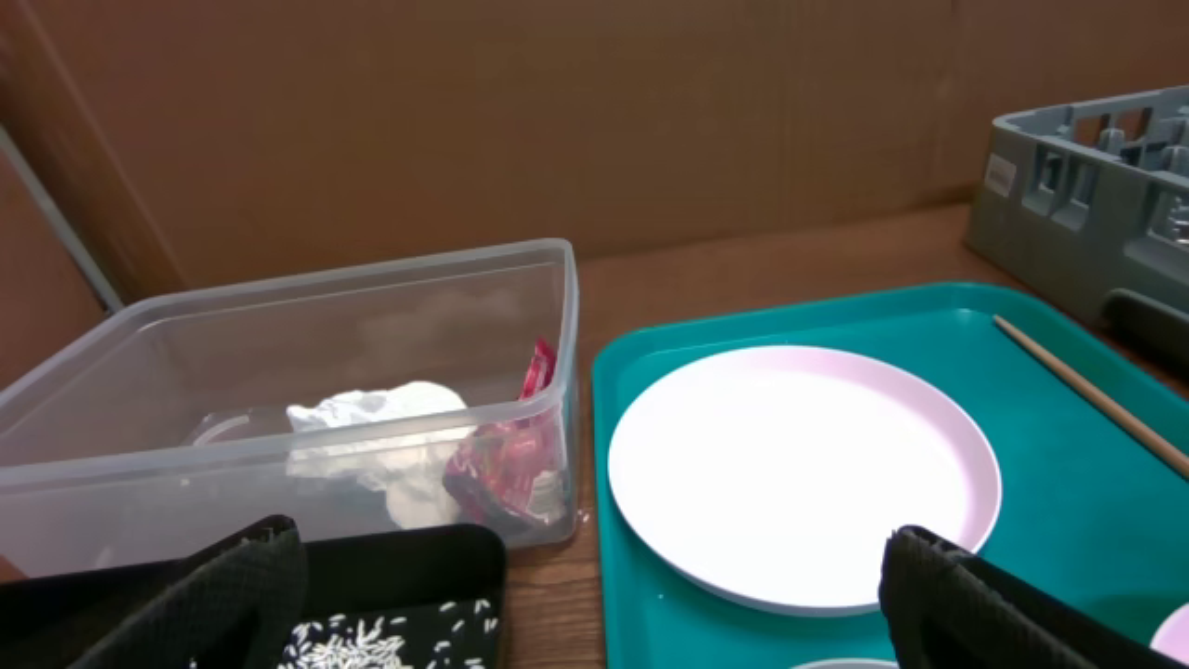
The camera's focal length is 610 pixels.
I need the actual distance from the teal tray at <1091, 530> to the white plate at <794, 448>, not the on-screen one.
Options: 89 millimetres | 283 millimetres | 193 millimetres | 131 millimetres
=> 131 millimetres
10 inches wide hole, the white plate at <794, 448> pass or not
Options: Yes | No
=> Yes
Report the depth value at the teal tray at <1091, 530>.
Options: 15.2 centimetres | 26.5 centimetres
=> 26.5 centimetres
